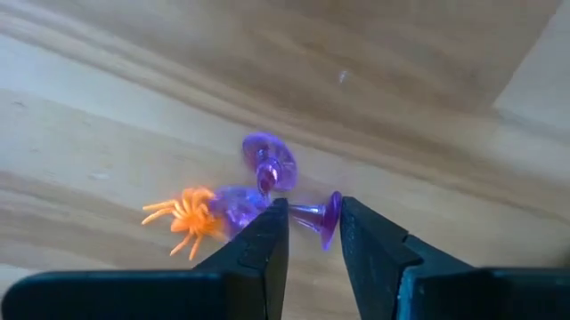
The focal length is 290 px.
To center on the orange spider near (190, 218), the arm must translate left.
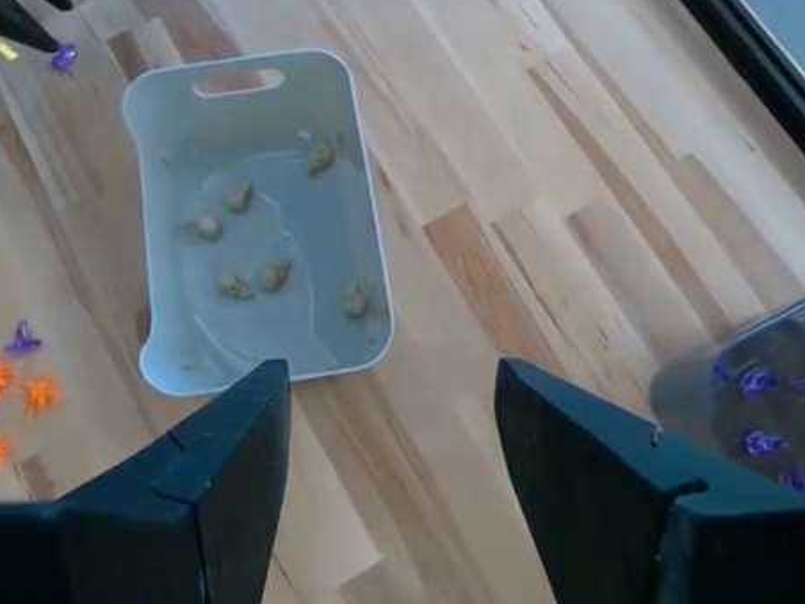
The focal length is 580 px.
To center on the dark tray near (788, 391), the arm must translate right.
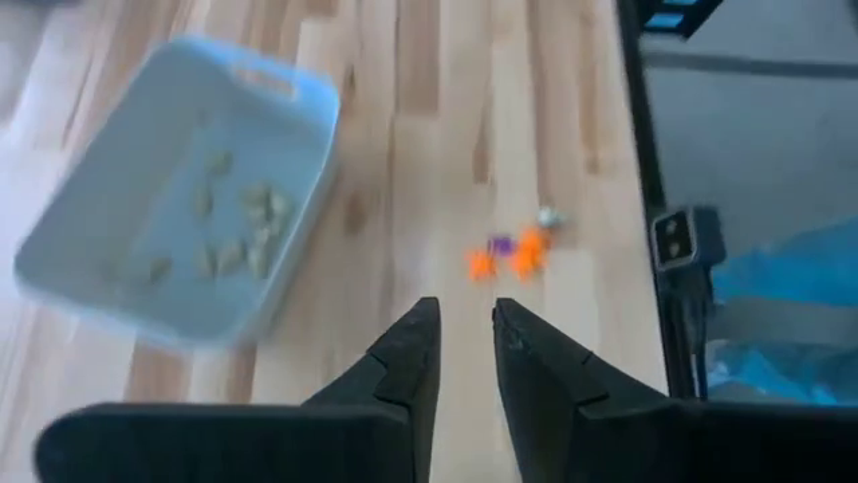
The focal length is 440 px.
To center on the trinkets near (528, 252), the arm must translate right.
